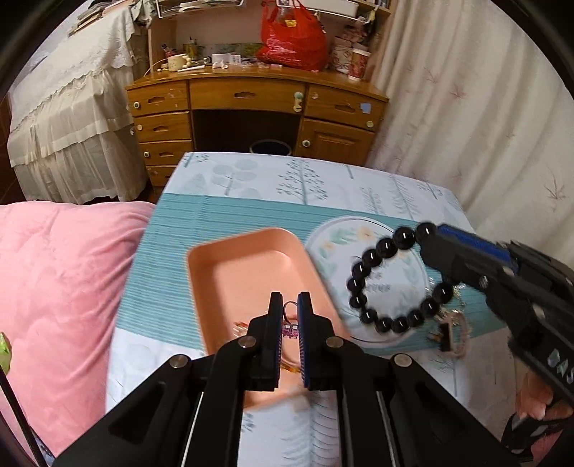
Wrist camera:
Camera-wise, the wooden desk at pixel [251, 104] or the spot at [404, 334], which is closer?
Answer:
The spot at [404, 334].
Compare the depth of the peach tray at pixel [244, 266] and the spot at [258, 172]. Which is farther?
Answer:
The spot at [258, 172].
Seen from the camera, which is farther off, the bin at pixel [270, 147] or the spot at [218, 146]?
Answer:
The bin at pixel [270, 147].
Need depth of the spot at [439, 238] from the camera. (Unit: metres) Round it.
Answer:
0.09m.
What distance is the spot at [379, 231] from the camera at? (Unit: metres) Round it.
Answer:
0.34m.
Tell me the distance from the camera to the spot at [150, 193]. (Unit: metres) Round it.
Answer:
1.18m.
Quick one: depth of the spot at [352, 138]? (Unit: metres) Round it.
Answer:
0.89m.
